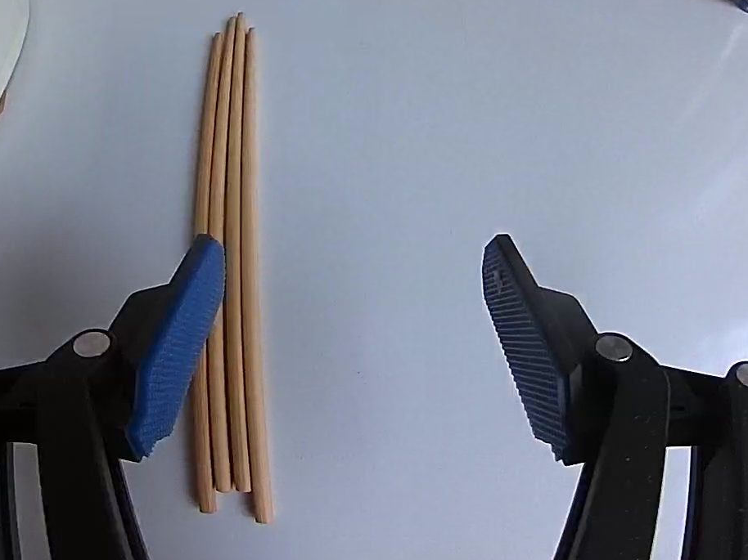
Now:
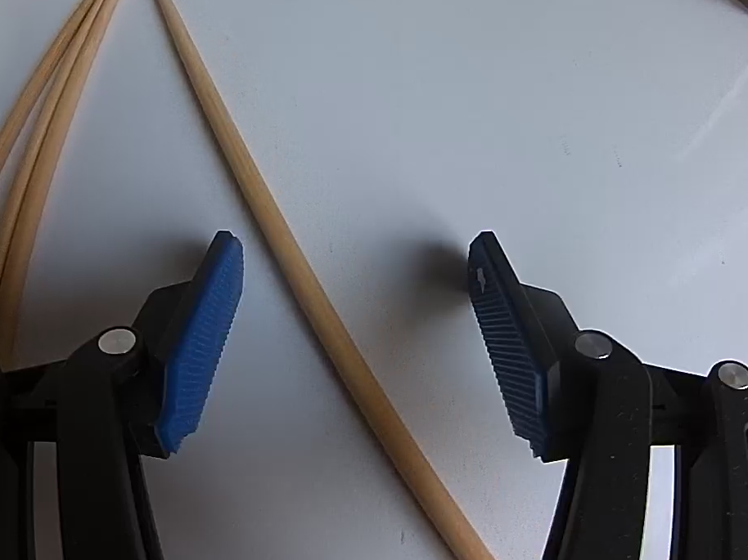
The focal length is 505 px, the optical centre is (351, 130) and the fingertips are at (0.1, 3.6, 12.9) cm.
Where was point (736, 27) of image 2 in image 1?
[715, 14]
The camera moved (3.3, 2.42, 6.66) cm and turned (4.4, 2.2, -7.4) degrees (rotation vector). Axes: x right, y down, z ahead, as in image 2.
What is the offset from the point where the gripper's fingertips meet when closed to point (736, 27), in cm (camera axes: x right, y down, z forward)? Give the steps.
Same point in image 1: (715, 14)
Lens distortion: too large to triangulate
Estimated depth ≈ 17.2 cm
Right of the camera ≈ 17.1 cm
Down from the camera ≈ -4.6 cm
Offset = (right, down, depth) - fingertips = (17.1, -4.6, 17.2) - (0.1, 3.6, 12.9) = (17.0, -8.2, 4.3) cm
Would closing now pinch that exact spot? no
